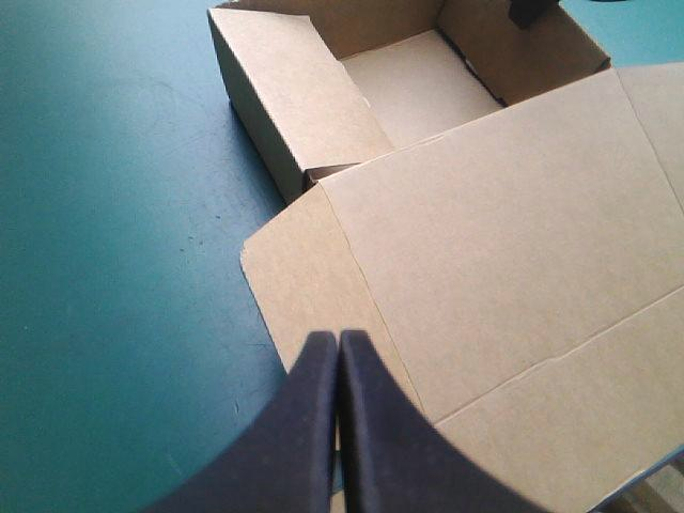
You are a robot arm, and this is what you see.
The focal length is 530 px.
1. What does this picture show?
An open, empty-looking brown cardboard box with its lid folded back sits on a dark teal surface, with dark gripper fingers at the bottom of the view.
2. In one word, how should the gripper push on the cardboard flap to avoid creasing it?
Gently
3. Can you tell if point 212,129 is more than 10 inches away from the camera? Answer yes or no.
yes
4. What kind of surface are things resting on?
A smooth, dark teal surface
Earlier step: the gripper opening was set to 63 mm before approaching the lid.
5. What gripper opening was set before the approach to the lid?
63 mm
